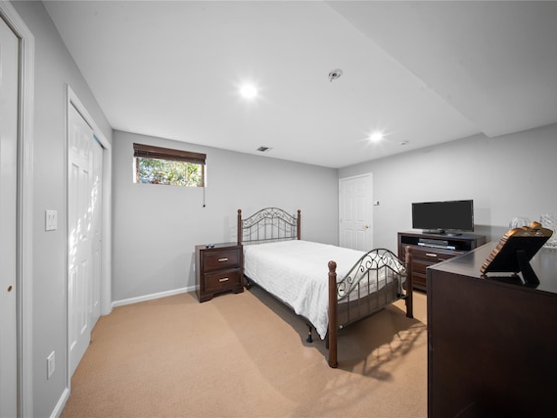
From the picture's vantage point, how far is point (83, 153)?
5.93 ft

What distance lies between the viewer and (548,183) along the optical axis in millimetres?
2649

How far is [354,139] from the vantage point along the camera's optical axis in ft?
10.8

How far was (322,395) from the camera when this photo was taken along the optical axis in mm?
1475

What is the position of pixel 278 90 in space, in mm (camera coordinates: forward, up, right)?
(1970, 1101, -5)

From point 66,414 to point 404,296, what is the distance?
9.93 feet

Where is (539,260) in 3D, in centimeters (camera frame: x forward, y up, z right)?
(111, -27, 135)

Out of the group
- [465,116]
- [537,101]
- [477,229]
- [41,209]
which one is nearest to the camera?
[41,209]

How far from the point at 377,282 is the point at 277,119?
7.03 feet

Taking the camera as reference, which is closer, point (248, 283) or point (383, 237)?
point (248, 283)

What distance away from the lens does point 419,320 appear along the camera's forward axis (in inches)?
96.1

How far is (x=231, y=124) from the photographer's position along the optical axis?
106 inches

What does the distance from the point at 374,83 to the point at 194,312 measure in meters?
3.17

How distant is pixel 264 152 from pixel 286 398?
3.40 m

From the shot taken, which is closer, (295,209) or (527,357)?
(527,357)

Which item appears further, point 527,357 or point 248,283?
point 248,283

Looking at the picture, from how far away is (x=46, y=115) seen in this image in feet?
3.90

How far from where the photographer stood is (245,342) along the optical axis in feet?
6.79

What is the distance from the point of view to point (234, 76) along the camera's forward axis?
5.78ft

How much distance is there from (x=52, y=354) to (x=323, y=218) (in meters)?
4.52

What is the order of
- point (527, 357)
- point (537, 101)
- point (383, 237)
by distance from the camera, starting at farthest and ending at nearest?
point (383, 237) > point (537, 101) > point (527, 357)

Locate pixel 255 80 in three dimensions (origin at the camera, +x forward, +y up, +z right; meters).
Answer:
(1.82, 1.10, -0.21)

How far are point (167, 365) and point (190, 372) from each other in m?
0.23
